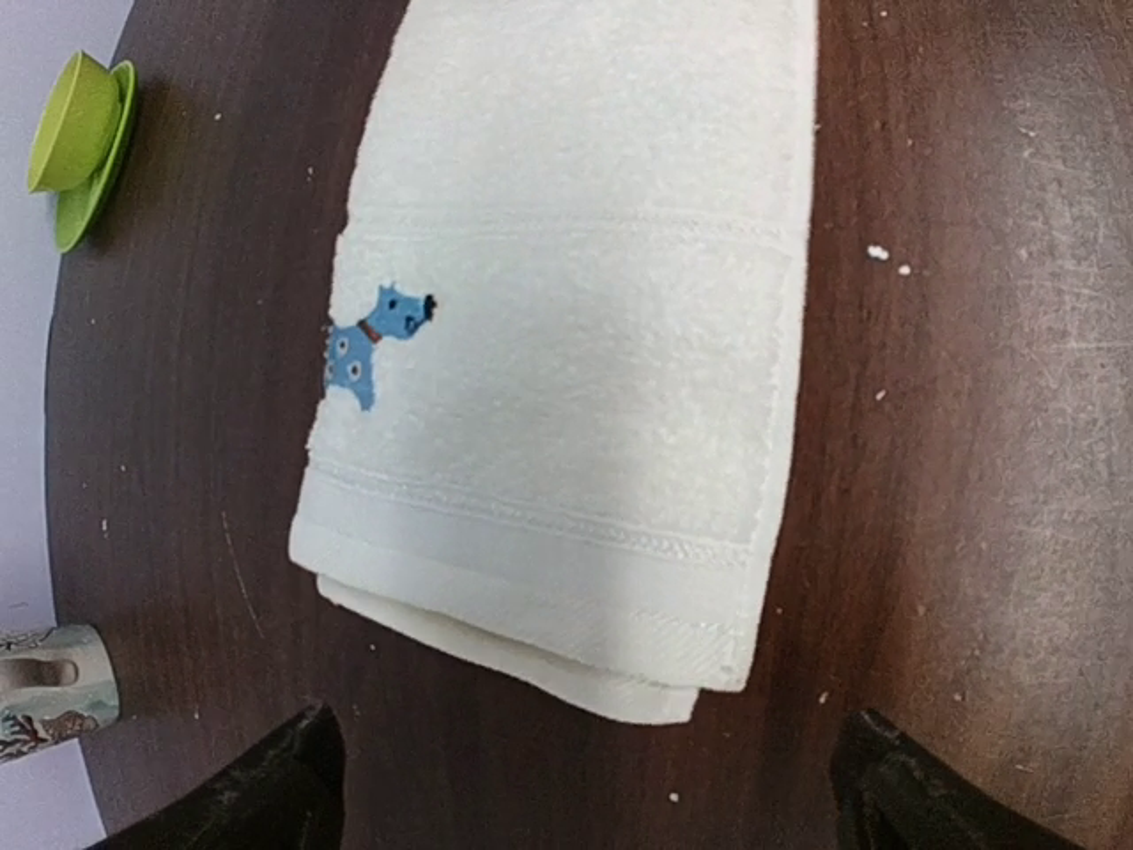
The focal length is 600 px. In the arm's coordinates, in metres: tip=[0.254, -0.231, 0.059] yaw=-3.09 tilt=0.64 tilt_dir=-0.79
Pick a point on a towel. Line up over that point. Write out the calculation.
Towel: at (639, 177)
Going straight down, the gripper lands at: (678, 668)
Offset right in the image ≈ -0.007 m
Offset up in the image ≈ 0.121 m
Image right, in the arm's axes = (cos(yaw), sin(yaw)) = (cos(-3.09), sin(-3.09)) = (-0.999, -0.052)
Image up, in the arm's axes = (-sin(yaw), cos(yaw)) = (0.052, -0.999)
Move = offset right × image right + offset up × image up = -0.007 × (-0.999, -0.052) + 0.121 × (0.052, -0.999) = (0.013, -0.121) m
New position = tip + move = (0.254, -0.231) + (0.013, -0.121) = (0.267, -0.352) m
Length of the move = √(0.013² + (-0.121)²) = 0.122 m
Lined up before the move (within 0.02 m)? 0.122 ≥ 0.02, so no
